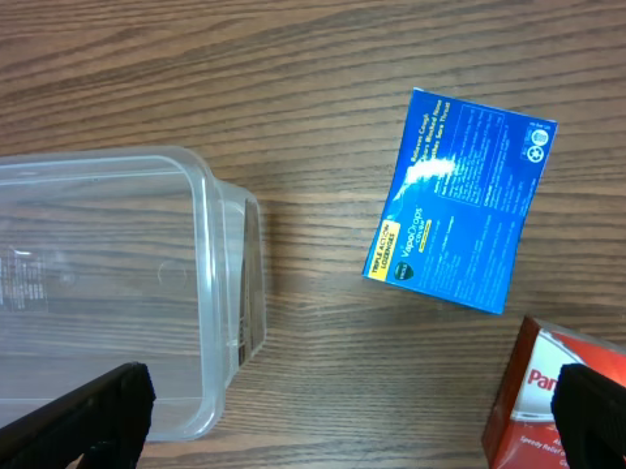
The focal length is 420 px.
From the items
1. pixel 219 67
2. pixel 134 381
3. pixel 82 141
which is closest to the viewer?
pixel 134 381

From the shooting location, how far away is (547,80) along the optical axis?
246 mm

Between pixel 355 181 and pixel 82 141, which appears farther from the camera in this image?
pixel 82 141

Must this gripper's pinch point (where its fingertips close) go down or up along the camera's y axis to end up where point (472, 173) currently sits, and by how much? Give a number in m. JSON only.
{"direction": "up", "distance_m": 0.068}

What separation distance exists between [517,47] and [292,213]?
175 millimetres

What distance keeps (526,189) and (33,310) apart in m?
0.35

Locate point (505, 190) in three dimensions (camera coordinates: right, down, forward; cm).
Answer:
(10.6, -2.4, 22.5)

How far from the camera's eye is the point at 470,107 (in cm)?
23.0

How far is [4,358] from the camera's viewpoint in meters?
0.34

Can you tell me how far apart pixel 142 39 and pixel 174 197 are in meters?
0.11

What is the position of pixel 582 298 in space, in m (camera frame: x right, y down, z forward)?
(0.163, 0.039, 0.243)

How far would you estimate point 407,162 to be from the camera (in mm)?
236

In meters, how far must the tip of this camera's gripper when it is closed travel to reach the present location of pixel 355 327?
0.18

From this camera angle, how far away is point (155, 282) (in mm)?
306

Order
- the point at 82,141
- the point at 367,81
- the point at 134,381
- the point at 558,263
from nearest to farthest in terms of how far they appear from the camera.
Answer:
1. the point at 134,381
2. the point at 558,263
3. the point at 367,81
4. the point at 82,141

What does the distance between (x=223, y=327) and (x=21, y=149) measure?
245 mm

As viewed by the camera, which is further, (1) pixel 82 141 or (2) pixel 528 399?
(1) pixel 82 141

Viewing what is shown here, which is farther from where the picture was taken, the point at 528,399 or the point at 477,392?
the point at 477,392

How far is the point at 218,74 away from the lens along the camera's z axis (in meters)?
0.29

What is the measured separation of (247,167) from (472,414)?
218mm

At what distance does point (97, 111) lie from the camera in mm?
315

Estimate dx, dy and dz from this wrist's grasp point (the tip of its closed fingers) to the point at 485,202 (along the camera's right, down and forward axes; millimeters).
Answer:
(88, -52, 132)

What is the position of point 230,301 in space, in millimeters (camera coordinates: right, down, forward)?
(-39, 32, 207)

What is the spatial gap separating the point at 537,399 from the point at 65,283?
0.32 metres

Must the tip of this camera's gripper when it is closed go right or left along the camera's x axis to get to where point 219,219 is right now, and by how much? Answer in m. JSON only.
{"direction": "left", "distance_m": 0.049}

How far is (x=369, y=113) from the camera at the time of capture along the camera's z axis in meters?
0.27

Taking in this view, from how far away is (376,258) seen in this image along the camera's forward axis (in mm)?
242
